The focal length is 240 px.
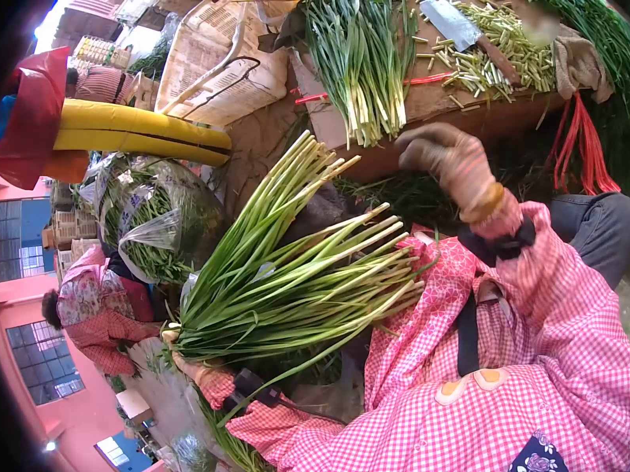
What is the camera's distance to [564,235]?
30.2 cm

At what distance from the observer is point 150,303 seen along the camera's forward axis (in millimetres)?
897

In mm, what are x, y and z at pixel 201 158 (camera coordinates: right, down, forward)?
(-478, -316, 893)

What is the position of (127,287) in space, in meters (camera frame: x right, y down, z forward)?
(-0.844, 0.223, 0.818)

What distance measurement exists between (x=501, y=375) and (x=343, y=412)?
0.34 m

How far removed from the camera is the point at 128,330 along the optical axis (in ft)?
2.59

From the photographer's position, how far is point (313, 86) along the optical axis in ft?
1.49

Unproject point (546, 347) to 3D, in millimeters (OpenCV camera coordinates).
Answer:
(267, 135, 161)

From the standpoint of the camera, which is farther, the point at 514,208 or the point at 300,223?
the point at 300,223

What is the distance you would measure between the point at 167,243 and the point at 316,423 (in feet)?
1.74

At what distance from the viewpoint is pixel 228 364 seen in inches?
12.63

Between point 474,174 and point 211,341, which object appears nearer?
point 474,174

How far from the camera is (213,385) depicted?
0.29m

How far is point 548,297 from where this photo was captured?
0.16 metres

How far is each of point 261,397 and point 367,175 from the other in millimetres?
614

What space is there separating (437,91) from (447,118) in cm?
5.5

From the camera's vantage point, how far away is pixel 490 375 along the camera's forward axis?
6.28 inches

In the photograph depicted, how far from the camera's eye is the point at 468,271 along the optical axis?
305mm

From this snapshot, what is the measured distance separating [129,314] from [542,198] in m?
1.57

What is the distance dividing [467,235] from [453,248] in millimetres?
84
